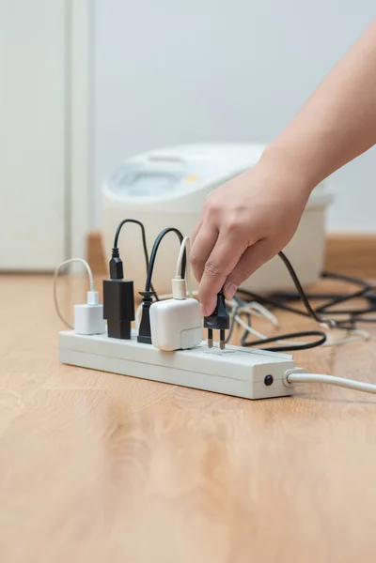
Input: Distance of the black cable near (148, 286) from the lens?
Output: From the lens, the black cable near (148, 286) is about 135 cm away.
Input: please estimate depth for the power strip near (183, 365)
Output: The power strip near (183, 365) appears at a camera distance of 128 cm.
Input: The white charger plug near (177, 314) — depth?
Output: The white charger plug near (177, 314) lies at roughly 127 cm from the camera.
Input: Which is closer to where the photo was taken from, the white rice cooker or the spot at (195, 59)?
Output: Checking the white rice cooker against the spot at (195, 59), the one with less depth is the white rice cooker.
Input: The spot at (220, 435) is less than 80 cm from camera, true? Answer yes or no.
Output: no
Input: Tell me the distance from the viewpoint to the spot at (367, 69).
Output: From the viewpoint of this photo, the spot at (367, 69) is 120 cm away.
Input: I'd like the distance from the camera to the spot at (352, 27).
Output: In camera coordinates, the spot at (352, 27) has a depth of 257 cm.
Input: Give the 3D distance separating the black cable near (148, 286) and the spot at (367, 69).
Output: Measured point to point, the black cable near (148, 286) and the spot at (367, 69) are 33 cm apart.
